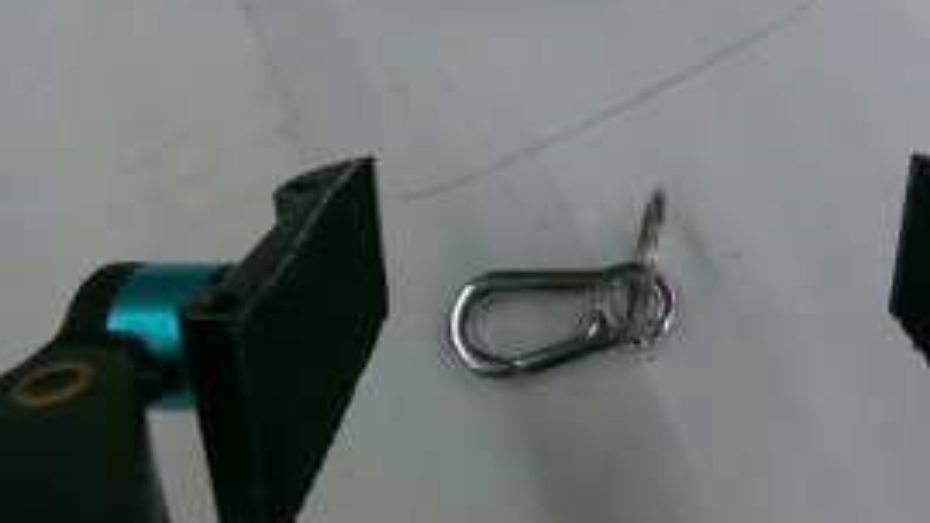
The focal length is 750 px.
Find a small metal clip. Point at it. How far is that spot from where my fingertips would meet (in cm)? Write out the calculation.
Where the fingertips would meet: at (619, 232), depth ≈ 11.2 cm
Small metal clip: at (628, 332), depth ≈ 15.6 cm
Forward = object depth - fingertip depth = 15.6 - 11.2 = 4.4 cm
Right of the fingertips ≈ 0.5 cm
Down from the fingertips ≈ 2.4 cm
Total distance = √(forward² + right² + down²) = √(4.4² + 0.5² + 2.4²) = 5.0 cm
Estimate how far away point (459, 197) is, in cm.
17.0
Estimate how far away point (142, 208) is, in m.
0.173
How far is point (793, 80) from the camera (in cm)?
17.6
